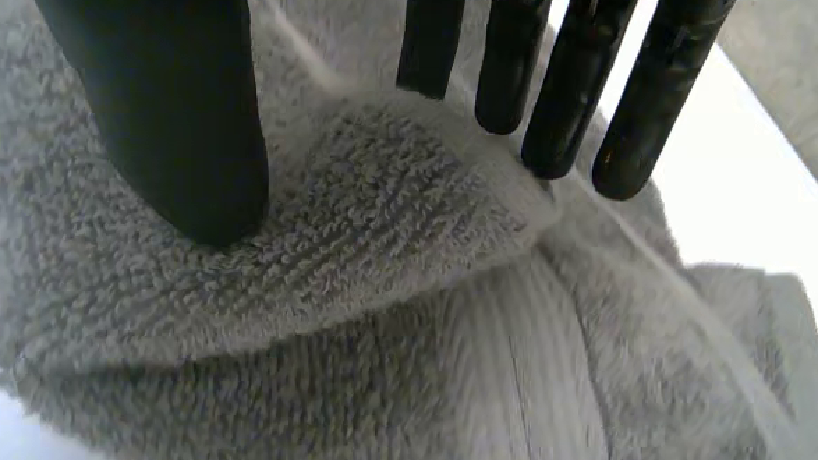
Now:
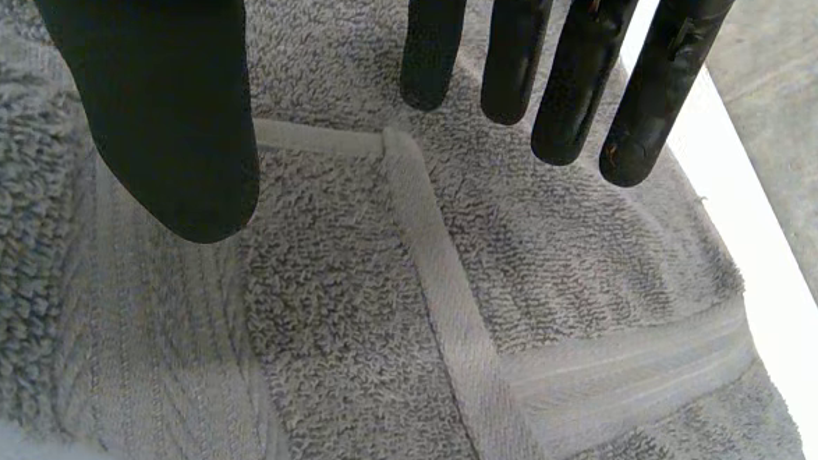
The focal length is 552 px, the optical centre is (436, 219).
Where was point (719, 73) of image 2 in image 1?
[784, 117]
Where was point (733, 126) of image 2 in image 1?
[808, 170]
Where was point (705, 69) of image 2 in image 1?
[768, 115]
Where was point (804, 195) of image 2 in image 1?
out of view
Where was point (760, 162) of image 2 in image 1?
out of view
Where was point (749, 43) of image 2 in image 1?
[811, 84]
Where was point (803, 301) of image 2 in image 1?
out of view
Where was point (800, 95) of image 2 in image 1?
out of view
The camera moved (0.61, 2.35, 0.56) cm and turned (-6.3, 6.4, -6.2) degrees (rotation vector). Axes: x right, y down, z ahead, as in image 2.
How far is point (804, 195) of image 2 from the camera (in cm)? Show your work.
Same point in image 1: out of view, so can't triangulate
Depth ≈ 50.8 cm
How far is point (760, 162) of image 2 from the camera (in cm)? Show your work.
Same point in image 1: out of view, so can't triangulate
Depth ≈ 53.7 cm
